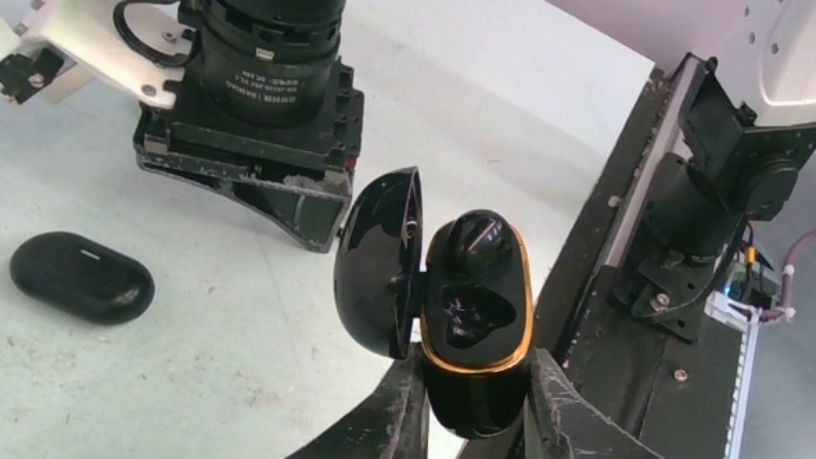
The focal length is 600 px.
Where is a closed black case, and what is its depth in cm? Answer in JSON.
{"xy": [82, 278], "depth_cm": 29.3}
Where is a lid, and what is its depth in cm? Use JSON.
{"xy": [378, 278], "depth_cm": 11.0}
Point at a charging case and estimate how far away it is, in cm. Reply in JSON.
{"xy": [473, 319], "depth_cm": 12.1}
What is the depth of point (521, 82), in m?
0.552
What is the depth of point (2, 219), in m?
0.320
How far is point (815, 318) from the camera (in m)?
0.490
